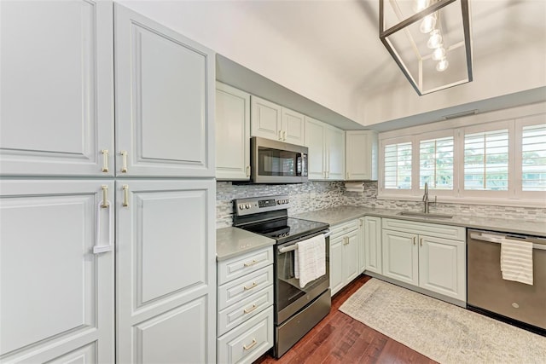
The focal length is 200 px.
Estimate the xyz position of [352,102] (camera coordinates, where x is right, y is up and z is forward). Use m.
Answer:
(1.03, 1.03, 2.64)

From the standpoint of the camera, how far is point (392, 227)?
2.62 meters

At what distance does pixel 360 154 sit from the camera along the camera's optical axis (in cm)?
310

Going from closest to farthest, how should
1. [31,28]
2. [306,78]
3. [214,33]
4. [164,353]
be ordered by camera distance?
1. [31,28]
2. [164,353]
3. [214,33]
4. [306,78]

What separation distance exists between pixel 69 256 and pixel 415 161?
11.9 feet

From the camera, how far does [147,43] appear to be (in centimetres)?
100

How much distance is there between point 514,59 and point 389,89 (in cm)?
104

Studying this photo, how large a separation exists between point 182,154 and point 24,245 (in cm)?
66

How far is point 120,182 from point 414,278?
3.05m

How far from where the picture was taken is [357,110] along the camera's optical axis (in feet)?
8.98

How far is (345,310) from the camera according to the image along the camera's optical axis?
212 cm

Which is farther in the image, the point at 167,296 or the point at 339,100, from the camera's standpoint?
the point at 339,100

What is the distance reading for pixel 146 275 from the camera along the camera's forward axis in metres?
0.99

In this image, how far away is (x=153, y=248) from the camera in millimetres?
1013

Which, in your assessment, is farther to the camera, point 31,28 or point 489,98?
point 489,98

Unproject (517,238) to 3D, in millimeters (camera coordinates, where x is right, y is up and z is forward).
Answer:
(2190, -505, 1827)

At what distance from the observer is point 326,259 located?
2.02 meters

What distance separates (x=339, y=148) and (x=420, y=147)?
112 cm

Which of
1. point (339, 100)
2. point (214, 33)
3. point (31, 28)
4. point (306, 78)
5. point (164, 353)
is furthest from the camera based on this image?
point (339, 100)

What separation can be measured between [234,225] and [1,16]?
174 centimetres

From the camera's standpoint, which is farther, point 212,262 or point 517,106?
point 517,106

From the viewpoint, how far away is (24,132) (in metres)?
0.72

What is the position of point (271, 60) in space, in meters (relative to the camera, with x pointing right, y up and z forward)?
(-0.01, 0.98, 1.63)
